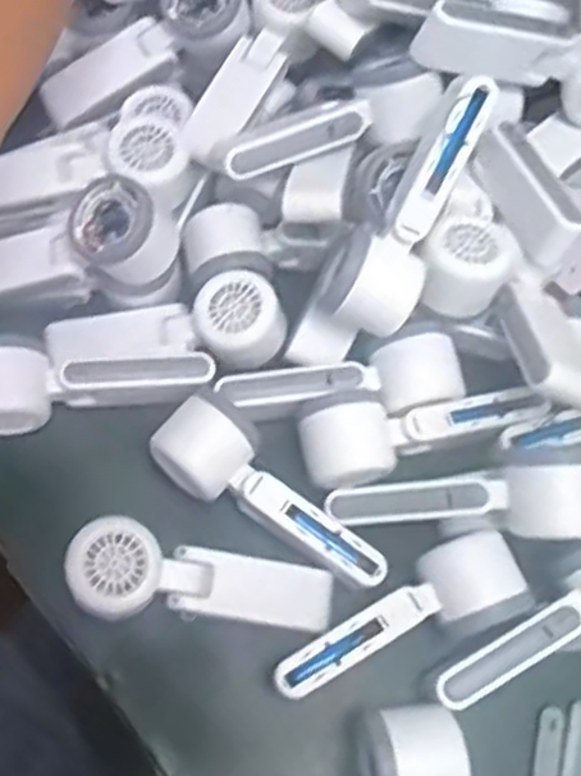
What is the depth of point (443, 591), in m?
0.502
